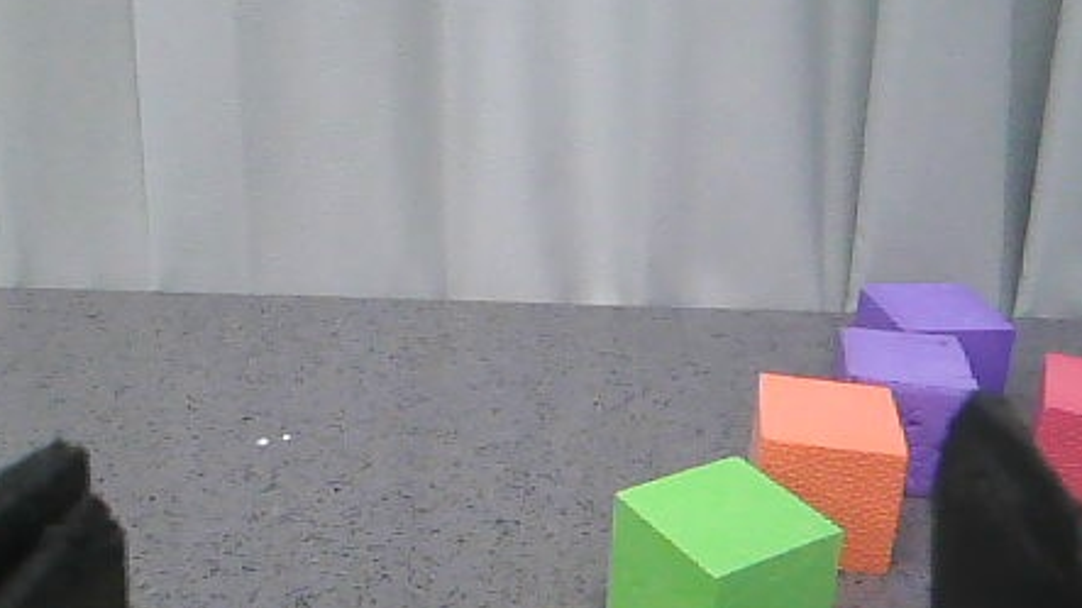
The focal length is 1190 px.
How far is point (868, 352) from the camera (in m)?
0.581
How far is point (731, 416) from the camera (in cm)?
64.2
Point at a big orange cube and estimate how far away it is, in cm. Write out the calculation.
Pixel: (829, 440)
Edge pixels: (756, 462), (903, 483)
Span in pixels = √((903 − 756)² + (483 − 462)²) = 148 px
Actual span ≈ 6.0 cm
Distance = focal length × actual span / span in pixels = 1190 × 6.0 / 148 = 48.2 cm
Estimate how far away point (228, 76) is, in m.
0.715
